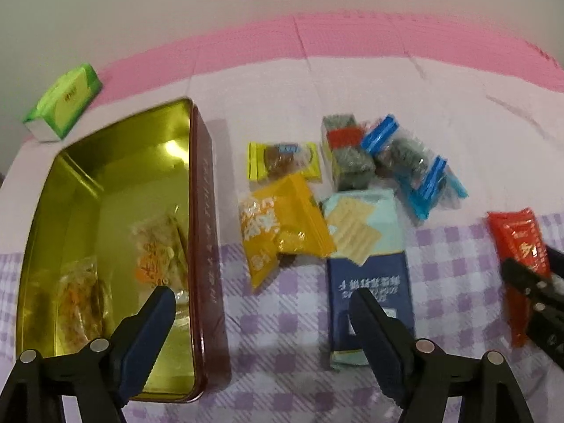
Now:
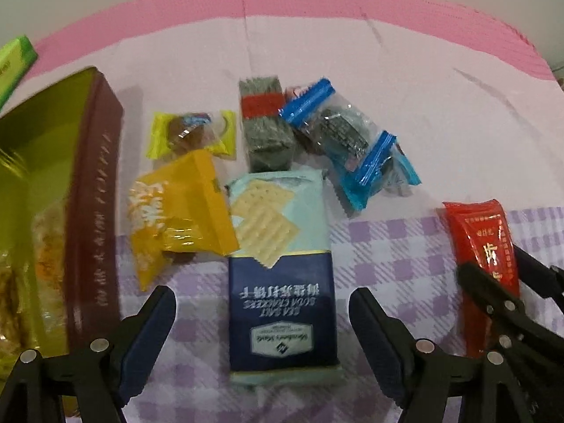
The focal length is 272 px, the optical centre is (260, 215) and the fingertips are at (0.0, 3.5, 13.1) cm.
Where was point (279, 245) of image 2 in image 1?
[367, 248]
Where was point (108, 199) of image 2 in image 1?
[211, 213]
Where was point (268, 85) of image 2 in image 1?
[347, 120]
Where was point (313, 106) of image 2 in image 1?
[385, 138]
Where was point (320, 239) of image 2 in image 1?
[397, 242]
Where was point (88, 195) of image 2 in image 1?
[200, 208]
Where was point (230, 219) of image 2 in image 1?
[327, 228]
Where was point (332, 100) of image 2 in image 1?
[399, 133]
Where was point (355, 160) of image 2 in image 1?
[419, 180]
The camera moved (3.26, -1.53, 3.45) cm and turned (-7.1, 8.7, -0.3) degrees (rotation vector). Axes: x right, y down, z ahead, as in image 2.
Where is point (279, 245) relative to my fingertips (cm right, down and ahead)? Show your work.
Match in image 1: (367, 248)
Lens distortion: too large to triangulate
Depth by eye ≈ 13.7 cm
Right of the camera = (x − centre x) × depth / focal length = (279 − 260) × 13.7 / 272 = 1.0 cm
Down from the camera = (y − centre y) × depth / focal length = (245 − 215) × 13.7 / 272 = 1.5 cm
From the fingertips = (right, down, depth) − fingertips = (1.0, 1.5, 13.7) − (0.0, 3.5, 13.1) = (1.0, -2.0, 0.6) cm
Would closing now pinch that exact spot? maybe
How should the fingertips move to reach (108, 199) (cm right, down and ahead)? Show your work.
Match in image 1: (211, 213)
Lens distortion: too large to triangulate
Depth by eye ≈ 15.6 cm
Right of the camera ≈ -9.9 cm
Down from the camera ≈ -1.0 cm
From the fingertips = (right, down, depth) − fingertips = (-9.9, -1.0, 15.6) − (0.0, 3.5, 13.1) = (-9.9, -4.5, 2.5) cm
Would closing now pinch that exact spot? no
